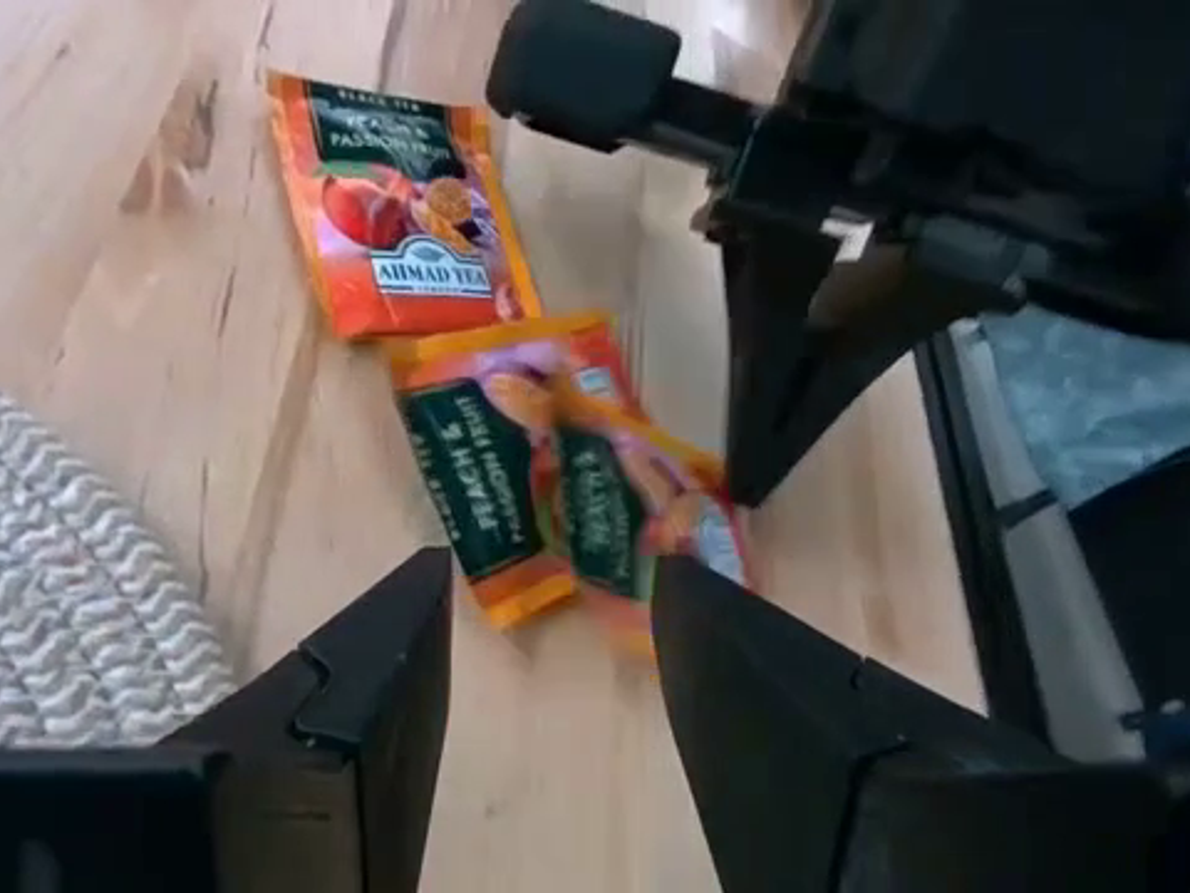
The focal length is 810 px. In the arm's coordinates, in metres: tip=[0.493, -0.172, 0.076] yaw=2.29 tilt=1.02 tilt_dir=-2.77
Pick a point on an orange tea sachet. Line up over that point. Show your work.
Orange tea sachet: at (387, 169)
Where the gripper would land: (406, 699)
Offset right in the picture ~ -0.018 m
Offset up in the picture ~ 0.131 m
Picture right, in the arm's axes = (cos(yaw), sin(yaw)) = (cos(2.29), sin(2.29)) = (-0.659, 0.752)
Picture up, in the arm's axes = (-sin(yaw), cos(yaw)) = (-0.752, -0.659)
Move = offset right * picture right + offset up * picture up = -0.018 * (-0.659, 0.752) + 0.131 * (-0.752, -0.659) = (-0.087, -0.100) m
Goal = tip + move = (0.493, -0.172) + (-0.087, -0.100) = (0.406, -0.272) m
Distance to move = sqrt((-0.087)**2 + (-0.100)**2) = 0.133 m
Already lined up (within 0.02 m)? 0.133 >= 0.02, so no
